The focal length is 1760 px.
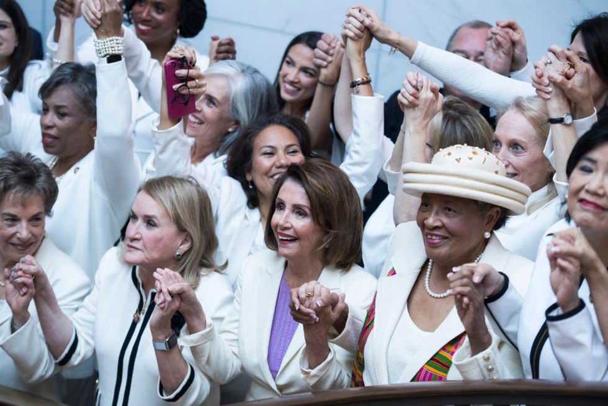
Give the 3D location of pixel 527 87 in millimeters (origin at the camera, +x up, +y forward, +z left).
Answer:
(465, 7109, -904)

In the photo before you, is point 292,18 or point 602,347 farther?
point 292,18

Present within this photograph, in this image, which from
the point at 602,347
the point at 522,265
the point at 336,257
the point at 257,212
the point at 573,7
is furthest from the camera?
the point at 573,7

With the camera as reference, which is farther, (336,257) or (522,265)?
(336,257)

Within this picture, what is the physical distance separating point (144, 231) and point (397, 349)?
154 centimetres

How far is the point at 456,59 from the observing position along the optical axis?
7176 millimetres

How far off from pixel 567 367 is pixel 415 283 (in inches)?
43.4

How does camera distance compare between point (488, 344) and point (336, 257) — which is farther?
point (336, 257)

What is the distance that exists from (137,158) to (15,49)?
2.06 metres

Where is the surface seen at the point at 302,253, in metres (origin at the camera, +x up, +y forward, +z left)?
(-0.18, 6.20, 0.01)

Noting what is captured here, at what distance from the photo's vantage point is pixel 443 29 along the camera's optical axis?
11383 millimetres

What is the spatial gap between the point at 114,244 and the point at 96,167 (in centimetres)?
52

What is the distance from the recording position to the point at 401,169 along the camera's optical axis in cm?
578

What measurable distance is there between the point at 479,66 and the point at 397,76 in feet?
14.1

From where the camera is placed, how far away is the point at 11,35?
9164 mm

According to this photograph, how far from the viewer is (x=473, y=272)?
4.66 m

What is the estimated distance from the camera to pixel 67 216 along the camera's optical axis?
7559mm

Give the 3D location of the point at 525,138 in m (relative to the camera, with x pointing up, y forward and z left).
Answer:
(0.24, 6.42, -0.81)

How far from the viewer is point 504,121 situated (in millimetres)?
6551

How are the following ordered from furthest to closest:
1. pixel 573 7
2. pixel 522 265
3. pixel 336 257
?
pixel 573 7
pixel 336 257
pixel 522 265

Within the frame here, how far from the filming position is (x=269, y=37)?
38.6ft

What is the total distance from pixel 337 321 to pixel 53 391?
1.52m

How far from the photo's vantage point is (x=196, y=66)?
6.86m
